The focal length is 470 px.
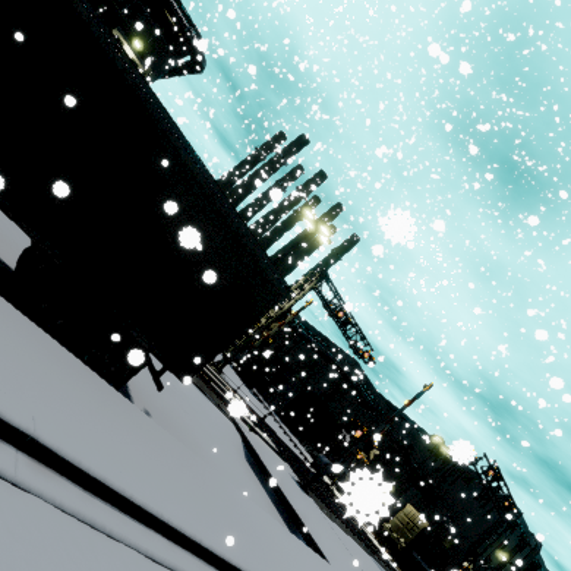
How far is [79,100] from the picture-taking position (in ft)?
23.1

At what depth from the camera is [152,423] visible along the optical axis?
7796mm

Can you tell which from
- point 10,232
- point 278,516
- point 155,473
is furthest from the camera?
point 278,516

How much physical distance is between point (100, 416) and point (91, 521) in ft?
6.17

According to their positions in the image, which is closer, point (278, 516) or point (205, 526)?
point (205, 526)

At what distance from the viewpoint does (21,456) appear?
4141 millimetres

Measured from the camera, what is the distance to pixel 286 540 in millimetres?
9557

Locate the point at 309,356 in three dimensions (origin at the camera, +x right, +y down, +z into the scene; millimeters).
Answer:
(2922, 9143, 57177)

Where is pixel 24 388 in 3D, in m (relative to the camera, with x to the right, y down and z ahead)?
(-2.75, 1.12, 4.82)

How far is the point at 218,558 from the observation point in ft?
19.0

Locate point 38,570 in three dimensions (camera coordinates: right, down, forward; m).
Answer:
(-1.87, 2.17, 3.32)

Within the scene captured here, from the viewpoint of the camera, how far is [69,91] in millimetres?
6964

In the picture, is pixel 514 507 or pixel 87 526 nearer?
pixel 87 526

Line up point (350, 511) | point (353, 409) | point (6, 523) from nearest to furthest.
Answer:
point (350, 511) → point (6, 523) → point (353, 409)

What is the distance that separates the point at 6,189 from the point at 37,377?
3.13 m

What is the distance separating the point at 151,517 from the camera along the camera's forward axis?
5.10 meters

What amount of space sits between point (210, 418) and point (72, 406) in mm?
9783

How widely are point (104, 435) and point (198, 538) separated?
1737 millimetres

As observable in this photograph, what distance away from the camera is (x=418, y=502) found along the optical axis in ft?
173

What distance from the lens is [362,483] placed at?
1.40m

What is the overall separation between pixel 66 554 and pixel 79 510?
551mm

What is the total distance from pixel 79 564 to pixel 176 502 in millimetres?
2240

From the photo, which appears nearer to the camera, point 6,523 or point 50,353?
point 6,523
